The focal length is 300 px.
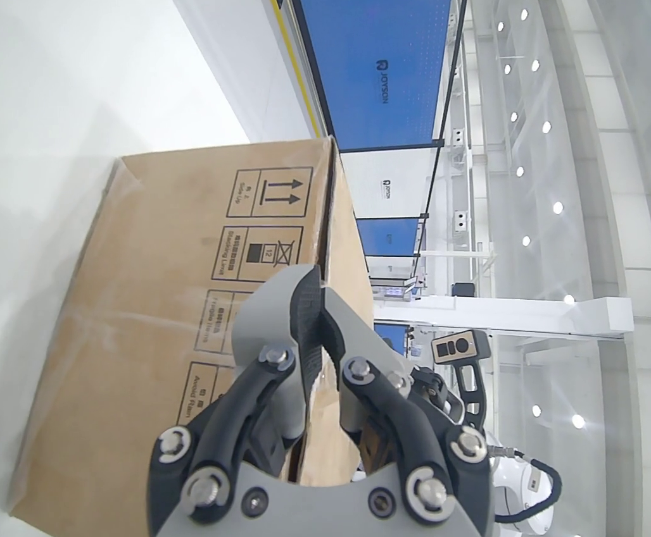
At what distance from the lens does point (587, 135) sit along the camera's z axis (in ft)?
24.448

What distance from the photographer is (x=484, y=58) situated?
9229 millimetres

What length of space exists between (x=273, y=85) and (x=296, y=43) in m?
0.535

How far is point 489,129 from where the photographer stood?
8.861 m

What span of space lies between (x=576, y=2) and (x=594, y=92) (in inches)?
120.55

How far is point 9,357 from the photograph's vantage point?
14.9 centimetres

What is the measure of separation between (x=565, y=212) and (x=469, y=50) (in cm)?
576.7

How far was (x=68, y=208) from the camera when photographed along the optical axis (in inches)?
7.24

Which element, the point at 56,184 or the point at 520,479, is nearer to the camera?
the point at 56,184

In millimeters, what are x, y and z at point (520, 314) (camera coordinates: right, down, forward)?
(4530, 1079, 6962)

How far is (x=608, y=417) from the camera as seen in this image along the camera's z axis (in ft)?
20.768

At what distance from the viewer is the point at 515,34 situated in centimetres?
869.8

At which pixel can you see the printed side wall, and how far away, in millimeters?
[173,311], 159 millimeters

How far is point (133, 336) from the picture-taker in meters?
0.158

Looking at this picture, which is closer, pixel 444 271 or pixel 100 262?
pixel 100 262

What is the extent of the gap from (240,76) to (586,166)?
934.0cm

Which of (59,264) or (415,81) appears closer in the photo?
(59,264)

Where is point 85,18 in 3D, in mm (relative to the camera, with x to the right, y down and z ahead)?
(-157, -164, 190)
